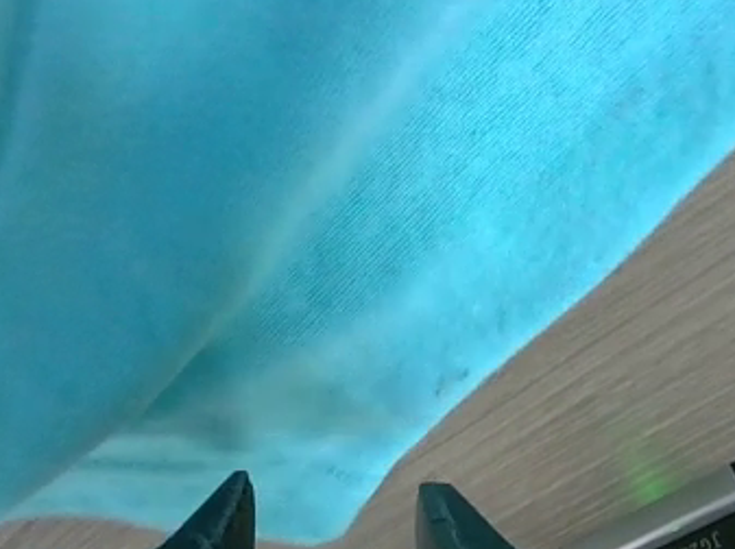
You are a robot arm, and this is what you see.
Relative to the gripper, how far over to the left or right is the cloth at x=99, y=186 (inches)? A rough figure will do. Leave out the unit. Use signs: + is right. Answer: -1
